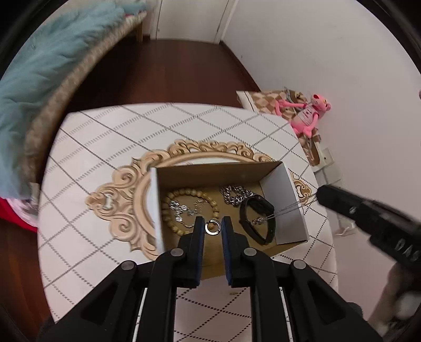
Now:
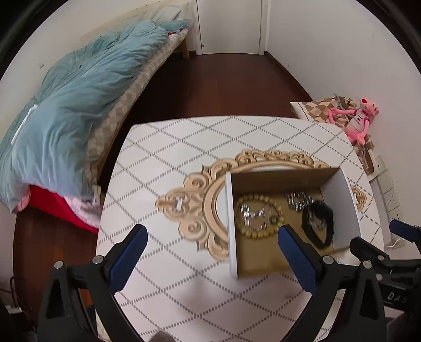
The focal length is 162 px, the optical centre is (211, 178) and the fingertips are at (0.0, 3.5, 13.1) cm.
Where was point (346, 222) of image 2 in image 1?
[289, 217]
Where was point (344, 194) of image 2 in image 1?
[285, 188]
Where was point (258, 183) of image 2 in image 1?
[189, 177]
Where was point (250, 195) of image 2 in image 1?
[182, 189]
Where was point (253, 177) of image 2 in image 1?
[183, 171]
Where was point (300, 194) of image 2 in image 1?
[237, 188]
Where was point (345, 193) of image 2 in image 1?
[287, 187]
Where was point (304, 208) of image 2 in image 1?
[242, 203]
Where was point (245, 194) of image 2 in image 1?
[176, 189]
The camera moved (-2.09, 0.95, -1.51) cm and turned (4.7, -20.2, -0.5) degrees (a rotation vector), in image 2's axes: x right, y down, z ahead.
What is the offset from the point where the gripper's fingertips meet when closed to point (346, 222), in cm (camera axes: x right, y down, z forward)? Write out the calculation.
Match in image 1: (289, 217)
Lens distortion: too large to triangulate
Estimated depth: about 16.6 cm
Right of the camera: about 19.5 cm
Down from the camera: about 6.4 cm
From the fingertips = (right, down, depth) - fingertips = (19.5, 6.4, 16.6) - (0.0, 3.5, 13.1) = (19.5, 2.9, 3.5) cm
Would the fingertips close on that exact spot? no
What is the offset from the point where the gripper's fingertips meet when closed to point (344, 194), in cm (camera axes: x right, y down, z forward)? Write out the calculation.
Match in image 1: (285, 188)
Lens distortion: too large to triangulate
Estimated depth: about 17.6 cm
Right of the camera: about 19.4 cm
Down from the camera: about 2.3 cm
From the fingertips = (right, down, depth) - fingertips = (19.4, 2.3, 17.6) - (0.0, 3.5, 13.1) = (19.4, -1.2, 4.5) cm
Would the fingertips close on that exact spot? no
